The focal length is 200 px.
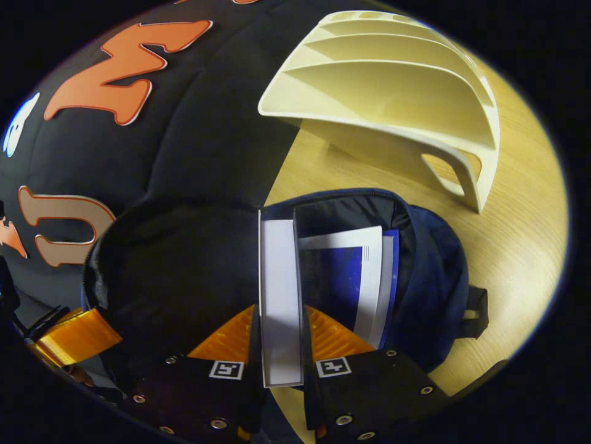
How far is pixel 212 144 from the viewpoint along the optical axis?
368mm

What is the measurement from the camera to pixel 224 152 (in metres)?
0.393

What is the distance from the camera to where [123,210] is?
312 mm

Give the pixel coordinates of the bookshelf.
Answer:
(388, 92)

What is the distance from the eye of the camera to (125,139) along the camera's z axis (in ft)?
0.800

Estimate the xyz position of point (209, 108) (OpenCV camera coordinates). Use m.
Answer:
(-0.167, -0.269, 0.318)

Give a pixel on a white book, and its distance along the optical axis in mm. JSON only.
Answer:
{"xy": [279, 296], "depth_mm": 132}

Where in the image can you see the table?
(516, 234)

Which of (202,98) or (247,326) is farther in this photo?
(202,98)

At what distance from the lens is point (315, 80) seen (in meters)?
0.202

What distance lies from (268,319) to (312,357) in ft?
0.178

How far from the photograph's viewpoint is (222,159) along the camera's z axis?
400 mm

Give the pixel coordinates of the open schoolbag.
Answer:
[423, 272]

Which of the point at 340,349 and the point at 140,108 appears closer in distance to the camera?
the point at 340,349

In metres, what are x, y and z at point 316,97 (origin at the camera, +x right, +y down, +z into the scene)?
(0.036, -0.195, 0.223)

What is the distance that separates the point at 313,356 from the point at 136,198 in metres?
0.449

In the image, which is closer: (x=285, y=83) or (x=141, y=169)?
(x=285, y=83)

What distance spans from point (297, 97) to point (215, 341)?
29.4cm

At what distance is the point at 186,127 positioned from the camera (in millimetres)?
313

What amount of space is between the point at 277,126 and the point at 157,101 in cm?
28.5

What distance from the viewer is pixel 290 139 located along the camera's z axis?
1.545ft
